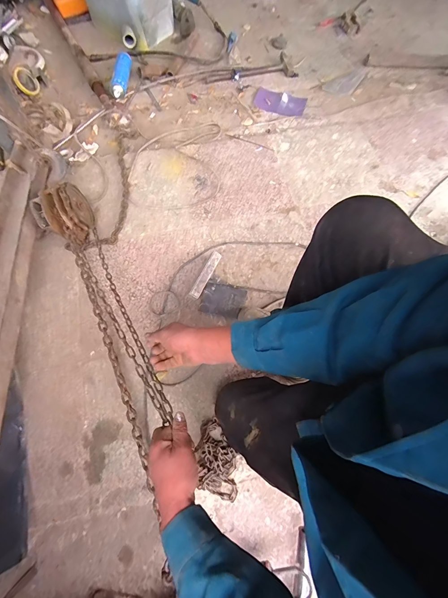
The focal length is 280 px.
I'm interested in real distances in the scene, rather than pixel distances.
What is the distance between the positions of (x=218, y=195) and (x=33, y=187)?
62.0cm

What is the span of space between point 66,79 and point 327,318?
1580 millimetres

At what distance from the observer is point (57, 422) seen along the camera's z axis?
0.763m

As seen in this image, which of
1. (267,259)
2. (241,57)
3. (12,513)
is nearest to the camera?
(12,513)

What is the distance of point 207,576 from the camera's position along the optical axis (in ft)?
1.076

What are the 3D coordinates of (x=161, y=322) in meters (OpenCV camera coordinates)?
(-0.194, 0.075, 0.867)

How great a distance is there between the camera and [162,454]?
1.413 ft

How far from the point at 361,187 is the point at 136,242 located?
83.4cm

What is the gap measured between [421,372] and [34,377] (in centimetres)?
92.8

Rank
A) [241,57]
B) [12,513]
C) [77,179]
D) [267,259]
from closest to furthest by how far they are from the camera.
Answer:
[12,513], [267,259], [77,179], [241,57]

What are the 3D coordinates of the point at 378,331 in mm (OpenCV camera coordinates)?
(170, 35, 308)

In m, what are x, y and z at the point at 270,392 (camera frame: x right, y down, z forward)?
(0.102, 0.205, 0.615)

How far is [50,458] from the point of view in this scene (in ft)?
2.412

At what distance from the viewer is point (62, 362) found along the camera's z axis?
82.1 cm

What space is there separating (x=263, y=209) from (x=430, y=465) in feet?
3.142

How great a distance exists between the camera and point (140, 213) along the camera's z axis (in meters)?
1.005

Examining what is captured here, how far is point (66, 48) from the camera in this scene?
4.395 ft

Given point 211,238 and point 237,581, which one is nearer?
point 237,581

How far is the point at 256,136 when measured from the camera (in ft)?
3.667

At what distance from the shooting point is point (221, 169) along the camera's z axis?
107.9 cm

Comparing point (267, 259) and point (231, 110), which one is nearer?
point (267, 259)

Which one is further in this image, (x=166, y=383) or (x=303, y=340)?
(x=166, y=383)

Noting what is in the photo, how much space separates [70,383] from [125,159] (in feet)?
2.751
